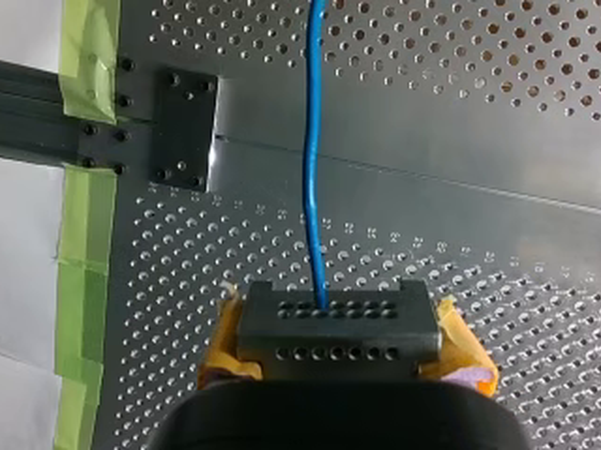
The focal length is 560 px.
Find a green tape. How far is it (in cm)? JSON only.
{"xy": [96, 81], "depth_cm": 48.8}
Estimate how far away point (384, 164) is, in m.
0.468
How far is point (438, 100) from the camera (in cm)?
44.9
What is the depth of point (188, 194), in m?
0.503
